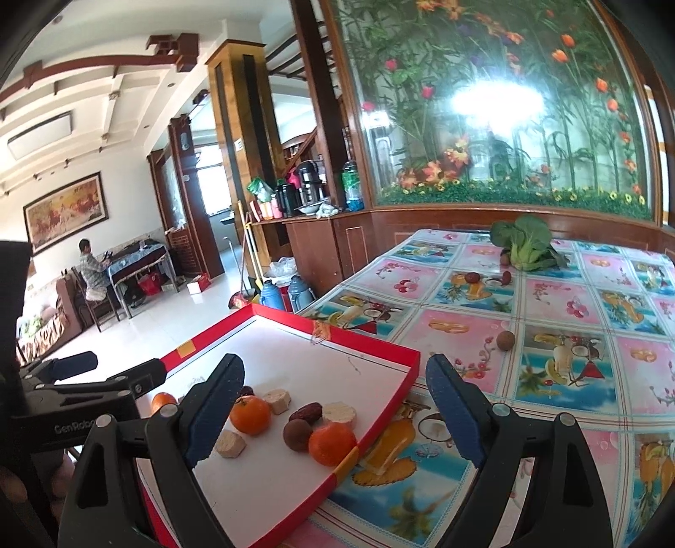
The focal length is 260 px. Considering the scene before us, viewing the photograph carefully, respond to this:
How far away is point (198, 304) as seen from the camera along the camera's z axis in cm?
258.2

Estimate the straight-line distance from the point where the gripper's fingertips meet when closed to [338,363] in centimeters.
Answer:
14.7

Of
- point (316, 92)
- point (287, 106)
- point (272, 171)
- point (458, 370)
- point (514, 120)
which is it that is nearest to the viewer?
point (458, 370)

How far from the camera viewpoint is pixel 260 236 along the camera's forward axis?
2.094 metres

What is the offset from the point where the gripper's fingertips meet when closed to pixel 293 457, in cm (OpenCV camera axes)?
(-3.3, 9.5, 3.6)

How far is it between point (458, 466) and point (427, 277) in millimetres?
346

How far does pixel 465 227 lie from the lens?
119.4cm

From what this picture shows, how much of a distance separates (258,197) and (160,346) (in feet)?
4.973

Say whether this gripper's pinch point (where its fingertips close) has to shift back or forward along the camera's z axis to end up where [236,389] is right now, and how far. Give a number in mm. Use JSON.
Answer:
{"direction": "back", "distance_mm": 36}

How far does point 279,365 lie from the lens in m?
0.277

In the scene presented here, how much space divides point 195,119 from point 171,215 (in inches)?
70.55

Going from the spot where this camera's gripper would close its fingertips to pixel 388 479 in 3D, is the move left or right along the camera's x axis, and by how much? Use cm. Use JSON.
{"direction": "right", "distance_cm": 3.7}

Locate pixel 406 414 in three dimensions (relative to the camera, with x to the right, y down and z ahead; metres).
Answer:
(0.062, 0.112, 0.200)

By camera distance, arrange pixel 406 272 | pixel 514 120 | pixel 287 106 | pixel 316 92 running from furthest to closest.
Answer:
pixel 287 106, pixel 316 92, pixel 514 120, pixel 406 272

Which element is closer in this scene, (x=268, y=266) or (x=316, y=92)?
(x=316, y=92)

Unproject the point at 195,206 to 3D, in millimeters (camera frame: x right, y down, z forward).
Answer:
(-1928, -1089, 3107)

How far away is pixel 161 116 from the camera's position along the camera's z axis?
2683mm

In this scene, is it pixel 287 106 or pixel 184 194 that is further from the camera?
pixel 287 106

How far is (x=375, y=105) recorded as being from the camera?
1.257 m

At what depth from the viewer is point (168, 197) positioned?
368.8 centimetres

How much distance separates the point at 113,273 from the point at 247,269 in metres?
2.006

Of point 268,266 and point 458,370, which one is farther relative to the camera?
point 268,266

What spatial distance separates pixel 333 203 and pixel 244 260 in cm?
111.5

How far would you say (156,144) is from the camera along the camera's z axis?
10.474 feet

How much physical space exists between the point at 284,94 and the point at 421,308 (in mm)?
4546

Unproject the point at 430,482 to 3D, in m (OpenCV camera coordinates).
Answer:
(0.067, 0.138, 0.134)

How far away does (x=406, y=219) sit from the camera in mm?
1386
